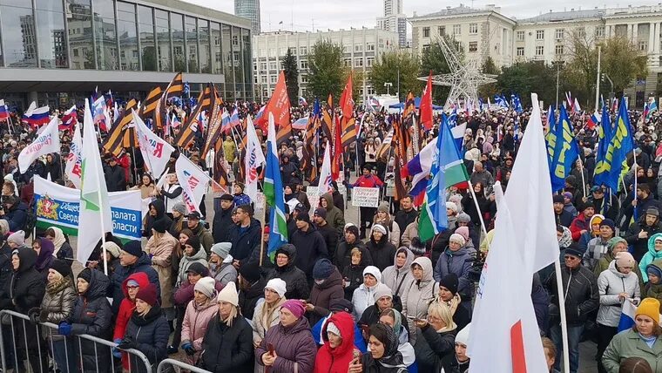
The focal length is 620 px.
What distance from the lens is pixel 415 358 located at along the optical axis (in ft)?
15.8

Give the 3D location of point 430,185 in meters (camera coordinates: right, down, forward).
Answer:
(1.23, -0.02, 7.64)

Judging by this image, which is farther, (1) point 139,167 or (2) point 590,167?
(1) point 139,167

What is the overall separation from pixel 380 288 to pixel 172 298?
9.41 ft

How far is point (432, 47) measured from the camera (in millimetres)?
62375

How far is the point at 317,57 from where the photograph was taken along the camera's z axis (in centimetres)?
5762

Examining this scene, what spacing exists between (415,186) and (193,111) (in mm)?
6093

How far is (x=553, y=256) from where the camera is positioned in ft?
11.5

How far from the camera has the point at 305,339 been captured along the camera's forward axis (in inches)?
183

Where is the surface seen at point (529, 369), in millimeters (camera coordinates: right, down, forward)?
(1005, 930, 3131)

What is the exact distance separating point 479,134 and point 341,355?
647 inches

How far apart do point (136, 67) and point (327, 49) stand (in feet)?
66.4

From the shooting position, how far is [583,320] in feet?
19.2

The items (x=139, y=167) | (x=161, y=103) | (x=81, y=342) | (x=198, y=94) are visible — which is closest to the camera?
(x=81, y=342)

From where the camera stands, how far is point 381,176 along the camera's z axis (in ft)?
51.2

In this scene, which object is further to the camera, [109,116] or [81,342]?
[109,116]

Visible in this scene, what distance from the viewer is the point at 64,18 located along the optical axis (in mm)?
37312

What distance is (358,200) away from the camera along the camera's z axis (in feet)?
34.3

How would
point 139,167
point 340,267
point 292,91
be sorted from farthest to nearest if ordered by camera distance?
1. point 292,91
2. point 139,167
3. point 340,267

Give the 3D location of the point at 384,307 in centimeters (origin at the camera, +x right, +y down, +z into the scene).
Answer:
(45, 101, 519)

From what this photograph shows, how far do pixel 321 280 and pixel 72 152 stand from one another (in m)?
7.74

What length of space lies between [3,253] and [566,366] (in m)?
5.80

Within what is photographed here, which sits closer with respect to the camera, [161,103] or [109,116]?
[161,103]
